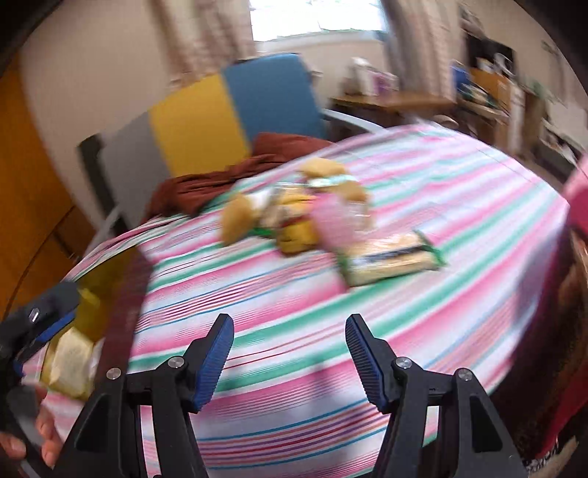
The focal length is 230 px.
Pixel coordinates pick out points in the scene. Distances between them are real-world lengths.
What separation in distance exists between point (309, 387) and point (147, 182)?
3.636 feet

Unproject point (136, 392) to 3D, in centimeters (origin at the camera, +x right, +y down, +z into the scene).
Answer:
(-5.6, 5.0, 5.7)

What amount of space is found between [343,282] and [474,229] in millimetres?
199

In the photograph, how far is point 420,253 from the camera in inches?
8.16

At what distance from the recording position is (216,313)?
0.246 m

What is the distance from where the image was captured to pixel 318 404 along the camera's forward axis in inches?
5.83

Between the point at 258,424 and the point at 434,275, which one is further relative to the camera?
the point at 434,275

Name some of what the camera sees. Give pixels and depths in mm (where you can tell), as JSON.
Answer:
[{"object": "biscuit packet", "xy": [390, 256], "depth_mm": 215}, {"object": "gold box", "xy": [88, 298]}]

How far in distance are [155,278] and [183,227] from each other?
0.452ft

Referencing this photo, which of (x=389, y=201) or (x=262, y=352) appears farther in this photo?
(x=389, y=201)

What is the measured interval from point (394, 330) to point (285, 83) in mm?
1052

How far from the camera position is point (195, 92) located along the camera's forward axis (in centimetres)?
74.8

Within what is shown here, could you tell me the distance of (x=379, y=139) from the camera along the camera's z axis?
1.549 ft

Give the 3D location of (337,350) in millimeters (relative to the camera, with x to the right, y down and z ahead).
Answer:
(42, 81, 180)

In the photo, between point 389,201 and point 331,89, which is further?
point 331,89

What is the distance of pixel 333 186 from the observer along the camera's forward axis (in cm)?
30.4

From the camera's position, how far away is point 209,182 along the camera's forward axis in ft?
1.529

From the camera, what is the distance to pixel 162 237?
0.430 metres
